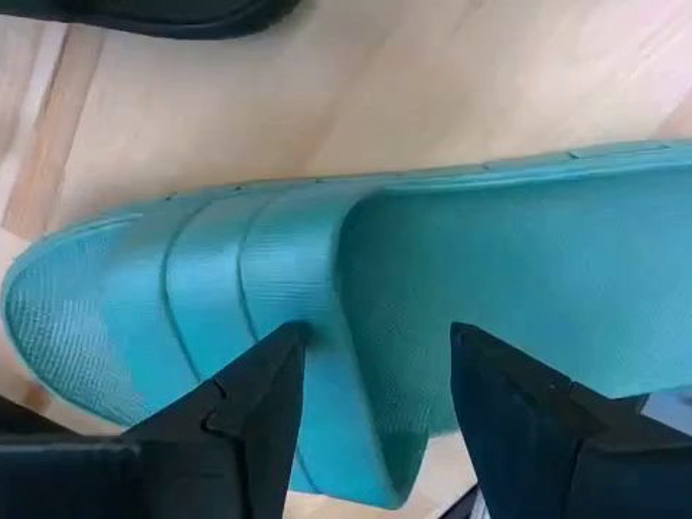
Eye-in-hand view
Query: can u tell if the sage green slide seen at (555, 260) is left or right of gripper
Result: Right.
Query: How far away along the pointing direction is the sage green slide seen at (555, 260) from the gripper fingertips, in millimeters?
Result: 55mm.
